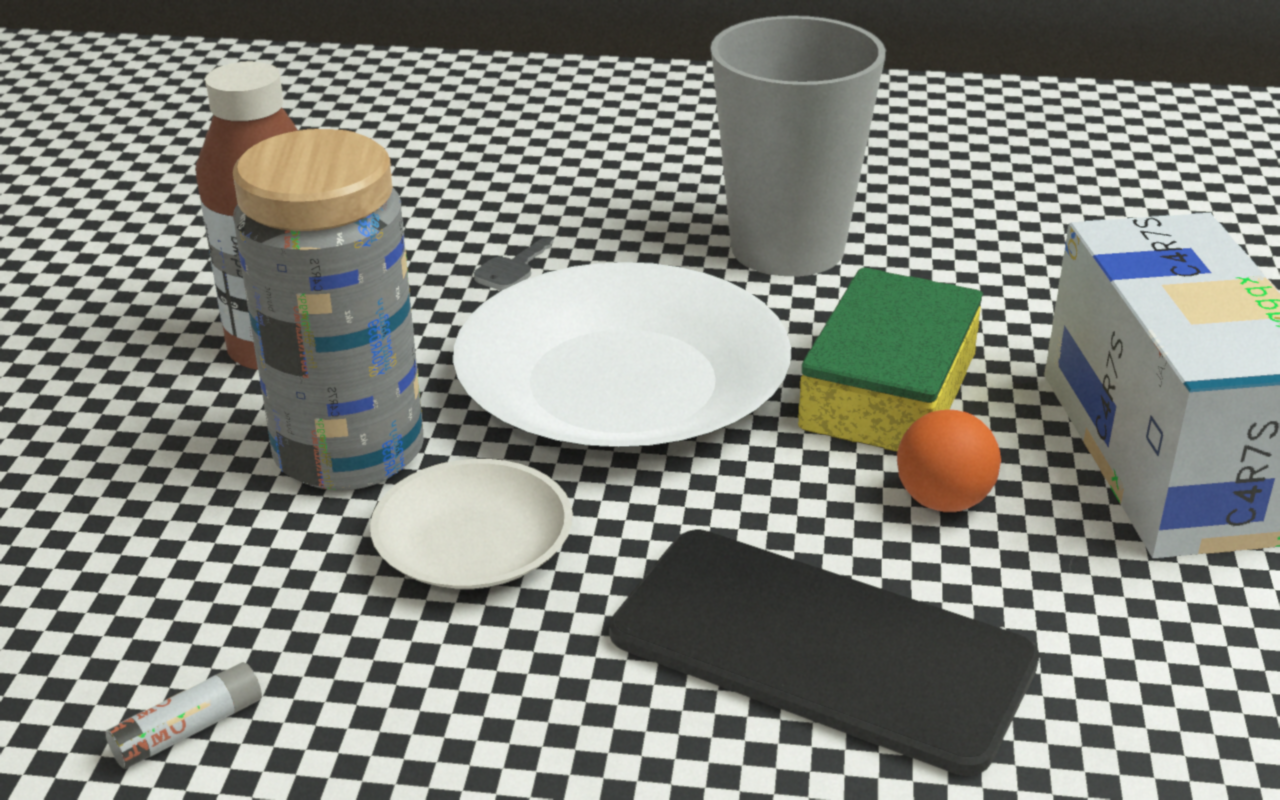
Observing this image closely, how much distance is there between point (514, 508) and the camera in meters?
0.646

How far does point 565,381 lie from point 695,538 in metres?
0.125

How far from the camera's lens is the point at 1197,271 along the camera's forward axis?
64.9cm

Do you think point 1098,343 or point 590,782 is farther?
point 1098,343

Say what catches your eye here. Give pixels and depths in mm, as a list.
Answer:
- sponge [888, 357]: 679 mm
- ball [948, 460]: 624 mm

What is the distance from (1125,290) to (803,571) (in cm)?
16.8

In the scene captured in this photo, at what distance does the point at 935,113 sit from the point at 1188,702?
0.472 metres

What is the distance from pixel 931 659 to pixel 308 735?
21.3cm

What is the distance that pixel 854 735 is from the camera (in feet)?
1.800

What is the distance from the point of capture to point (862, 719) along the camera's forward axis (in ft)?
1.792

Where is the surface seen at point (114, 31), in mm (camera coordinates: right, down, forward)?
(-358, -251, 1124)

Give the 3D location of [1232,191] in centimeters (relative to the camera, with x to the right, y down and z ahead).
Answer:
(31.2, -11.0, 87.0)

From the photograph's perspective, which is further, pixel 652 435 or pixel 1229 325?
pixel 652 435

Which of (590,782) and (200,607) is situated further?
(200,607)

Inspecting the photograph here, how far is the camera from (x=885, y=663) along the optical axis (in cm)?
56.8

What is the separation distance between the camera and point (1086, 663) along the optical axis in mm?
579

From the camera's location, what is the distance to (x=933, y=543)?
24.94 inches

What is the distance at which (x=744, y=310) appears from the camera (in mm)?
741
